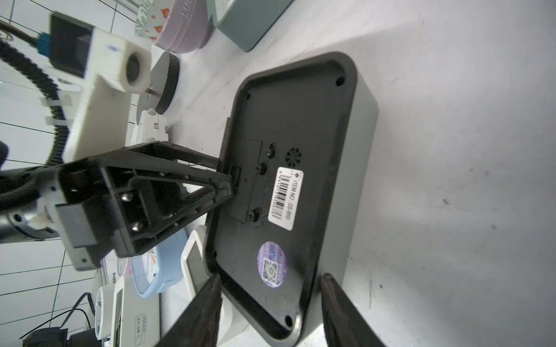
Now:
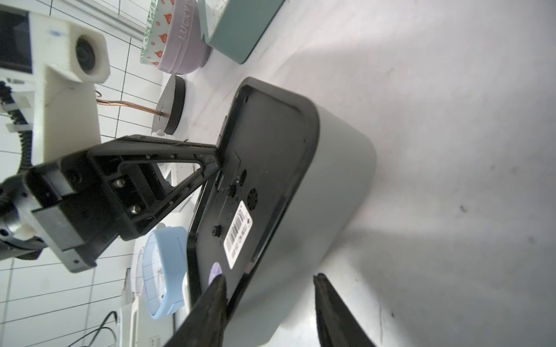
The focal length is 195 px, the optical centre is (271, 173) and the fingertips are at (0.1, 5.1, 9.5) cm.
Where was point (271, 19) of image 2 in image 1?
[283, 10]
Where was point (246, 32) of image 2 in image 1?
[257, 21]
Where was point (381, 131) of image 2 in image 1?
[383, 132]
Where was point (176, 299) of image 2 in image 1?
[167, 278]
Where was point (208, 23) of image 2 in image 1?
[217, 5]
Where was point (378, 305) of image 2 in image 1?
[369, 279]
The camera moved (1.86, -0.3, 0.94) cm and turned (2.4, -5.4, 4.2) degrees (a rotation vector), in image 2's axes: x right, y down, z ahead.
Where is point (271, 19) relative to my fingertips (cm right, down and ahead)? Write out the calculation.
In image 1: (283, 10)
Lens distortion: small
With the camera's turn undone = (283, 10) rotated by (-2.4, 5.4, -4.2) degrees = (289, 21)
Disparity in x = 289 − 271 = 18 px
Pixels from centre = 289 − 271 = 18 px
Depth = (focal length × move right − pixels from centre × move ahead) / disparity = (195 × 1.86 − 18 × 0.94) / 18 = (362.7 − 16.92) / 18 = 345.78 / 18 = 19.2 cm
Right of the camera ≈ 0.1 cm
Down from the camera ≈ -14.2 cm
From the fingertips = (right, down, depth) − fingertips = (0.1, -14.2, 19.2) − (0.1, 5.1, 9.5) = (0.0, -19.3, 9.7) cm
Between the fingers? no
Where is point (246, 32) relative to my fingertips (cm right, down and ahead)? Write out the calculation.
In image 1: (257, 21)
Lens distortion: small
With the camera's turn undone = (257, 21) rotated by (-2.4, 5.4, -4.2) degrees = (265, 35)
Disparity in x = 265 − 246 = 19 px
Pixels from centre = 265 − 271 = -6 px
Depth = (focal length × move right − pixels from centre × move ahead) / disparity = (195 × 1.86 − (-6) × 0.94) / 19 = (362.7 − (-5.64)) / 19 = 368.34 / 19 = 19.4 cm
Right of the camera ≈ -2.4 cm
Down from the camera ≈ -13.1 cm
From the fingertips = (right, down, depth) − fingertips = (-2.4, -13.1, 19.4) − (0.1, 5.1, 9.5) = (-2.5, -18.2, 9.9) cm
Between the fingers? no
